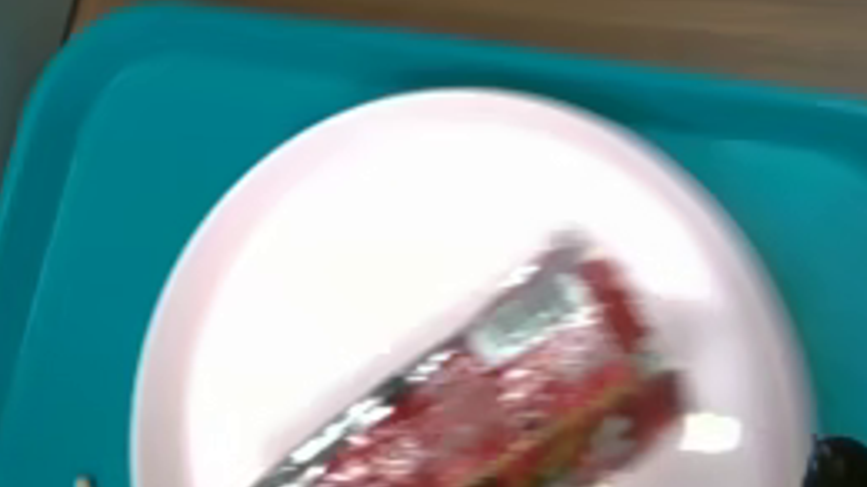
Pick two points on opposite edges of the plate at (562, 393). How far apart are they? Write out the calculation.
Physical size ~ 18.4 cm
Opposite edges: (134, 396), (804, 392)
Size in pixels = sqrt((804 - 134)**2 + (396 - 392)**2) = 670 px
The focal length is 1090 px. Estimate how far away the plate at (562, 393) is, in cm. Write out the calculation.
Distance = focal length * physical size / size in pixels = 1090 * 18.4 / 670 = 29.9 cm
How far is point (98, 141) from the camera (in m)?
0.372
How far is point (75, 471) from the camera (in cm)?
34.5
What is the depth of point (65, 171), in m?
0.373
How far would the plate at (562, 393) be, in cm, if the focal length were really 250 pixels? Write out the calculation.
Distance = focal length * physical size / size in pixels = 250 * 18.4 / 670 = 6.9 cm
